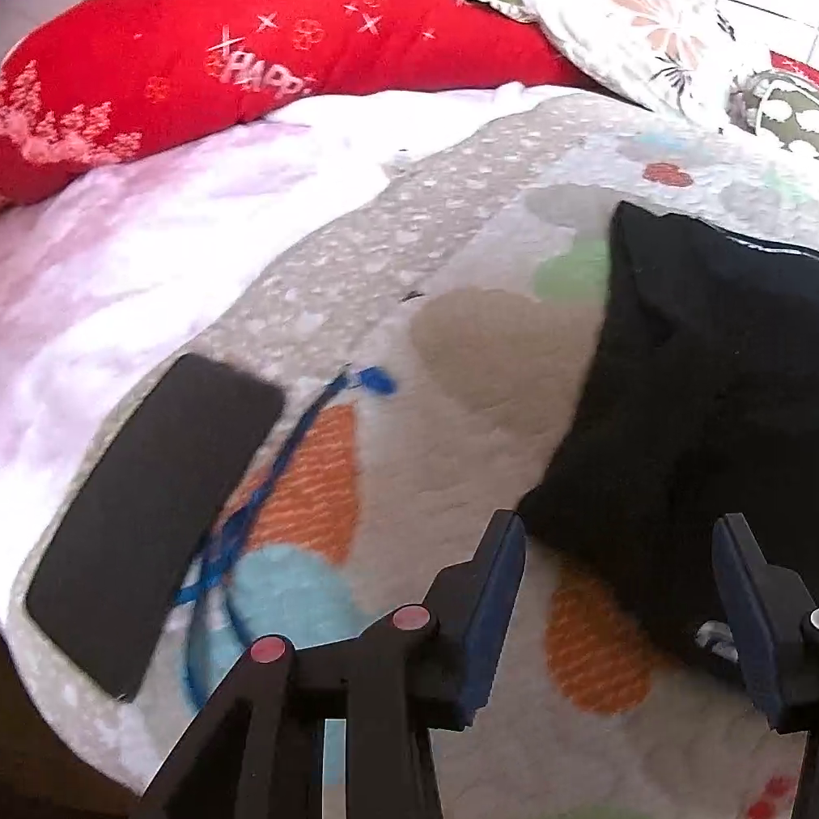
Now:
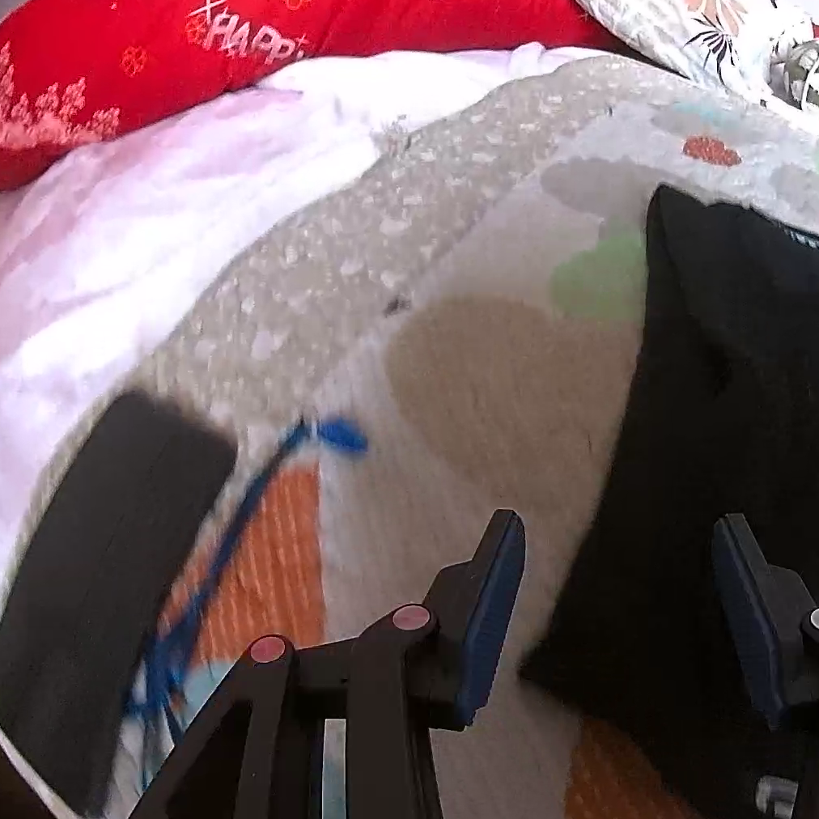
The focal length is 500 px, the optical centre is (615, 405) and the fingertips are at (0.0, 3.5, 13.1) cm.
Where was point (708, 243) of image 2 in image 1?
[662, 247]
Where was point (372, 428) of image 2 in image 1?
[399, 378]
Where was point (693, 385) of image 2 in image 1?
[644, 345]
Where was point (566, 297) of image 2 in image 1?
[546, 287]
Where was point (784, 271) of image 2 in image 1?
[727, 267]
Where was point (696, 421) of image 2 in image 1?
[645, 368]
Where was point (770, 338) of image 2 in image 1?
[715, 316]
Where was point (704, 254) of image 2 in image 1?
[658, 255]
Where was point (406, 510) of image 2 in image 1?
[427, 432]
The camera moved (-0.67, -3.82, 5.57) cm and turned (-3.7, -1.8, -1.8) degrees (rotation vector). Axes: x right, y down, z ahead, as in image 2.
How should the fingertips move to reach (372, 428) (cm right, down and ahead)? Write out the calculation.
Match in image 1: (399, 378)
Lens distortion: too large to triangulate
Depth ~ 16.2 cm
Right of the camera ~ -8.6 cm
Down from the camera ~ 0.8 cm
Offset = (right, down, depth) - fingertips = (-8.6, 0.8, 16.2) - (0.0, 3.5, 13.1) = (-8.6, -2.7, 3.1) cm
Between the fingers? no
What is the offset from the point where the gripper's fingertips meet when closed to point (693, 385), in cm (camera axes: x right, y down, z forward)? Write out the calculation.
Match in image 1: (644, 345)
Lens distortion: small
Corrected for the turn = (644, 345) rotated by (3.7, 1.8, 1.8) degrees = (663, 313)
Parallax in y = 313 - 385 = -72 px
Pixels from centre = 313 - 405 = -92 px
Depth = (focal length * move down - pixels from centre * move ahead) / parallax = (500 * (-3.82) - (-92) * 5.57) / (-72) = (-1910 - (-512.44)) / (-72) = -1397.56 / (-72) = 19.4 cm
Right of the camera = (x - centre x) * depth / focal length = (693 - 615) * 19.4 / 500 = 3.0 cm
Down from the camera = (y - centre y) * depth / focal length = (385 - 405) * 19.4 / 500 = -0.8 cm
Offset = (right, down, depth) - fingertips = (3.0, -0.8, 19.4) - (0.0, 3.5, 13.1) = (3.0, -4.3, 6.3) cm
Between the fingers? no
